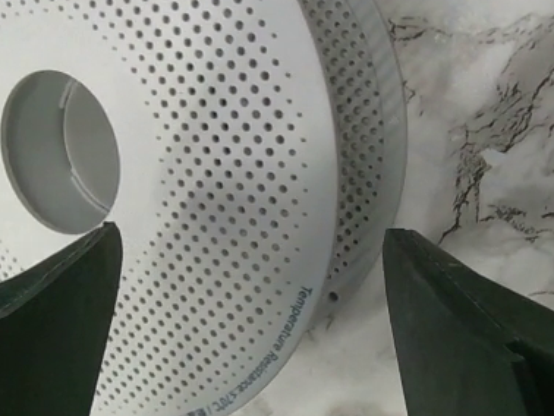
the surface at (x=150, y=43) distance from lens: 158 millimetres
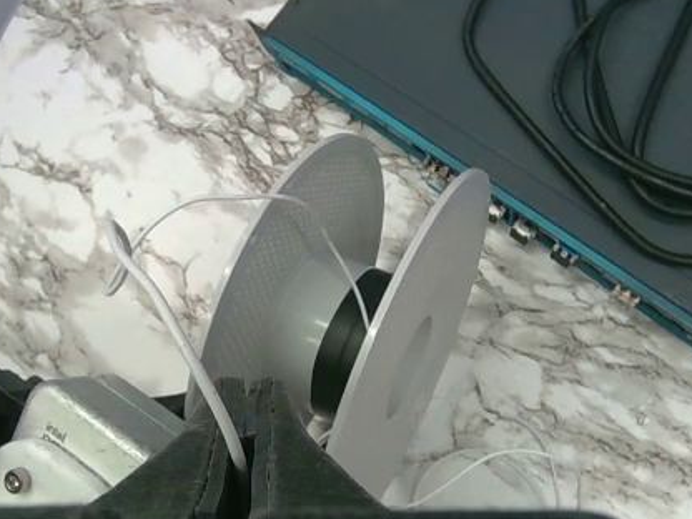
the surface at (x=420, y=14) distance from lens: 440 millimetres
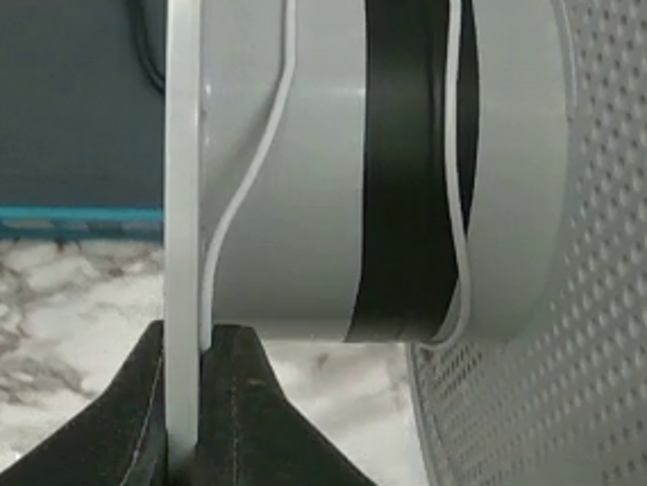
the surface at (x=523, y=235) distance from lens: 150 millimetres
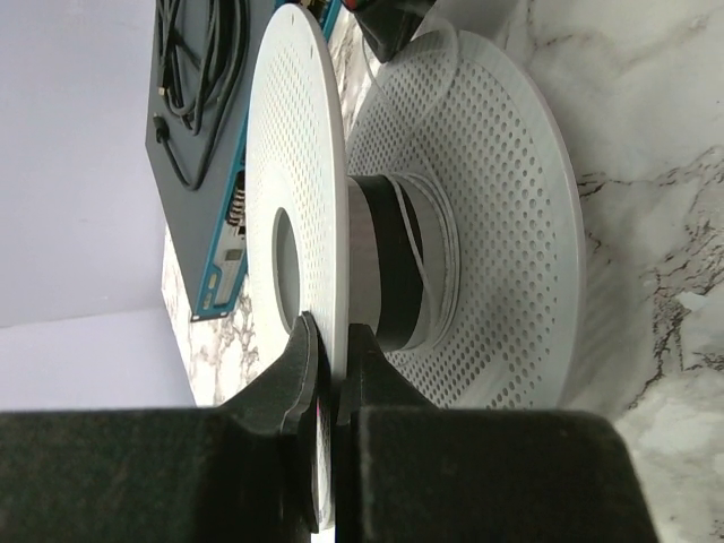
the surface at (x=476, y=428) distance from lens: 34 millimetres
